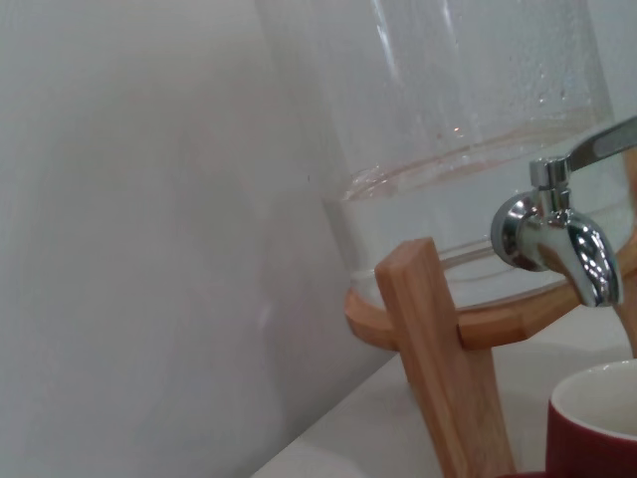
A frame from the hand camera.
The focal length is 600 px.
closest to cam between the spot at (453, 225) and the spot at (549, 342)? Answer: The spot at (453, 225)
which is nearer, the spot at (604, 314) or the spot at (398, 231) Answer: The spot at (398, 231)
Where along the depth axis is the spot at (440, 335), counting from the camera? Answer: 246 millimetres
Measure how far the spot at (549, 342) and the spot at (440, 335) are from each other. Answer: 216 millimetres
